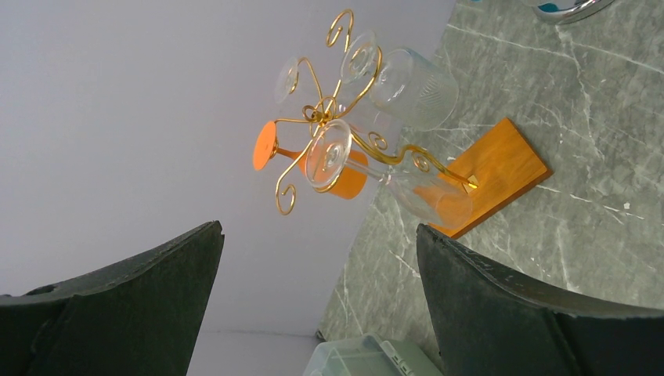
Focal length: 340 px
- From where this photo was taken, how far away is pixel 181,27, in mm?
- Pixel 181,27 sits about 538 millimeters away.
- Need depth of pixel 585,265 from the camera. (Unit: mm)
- I'd say 423 millimeters.
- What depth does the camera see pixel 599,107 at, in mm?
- 454 millimeters from the camera.
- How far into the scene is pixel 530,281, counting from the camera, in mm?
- Approximately 84 millimeters.
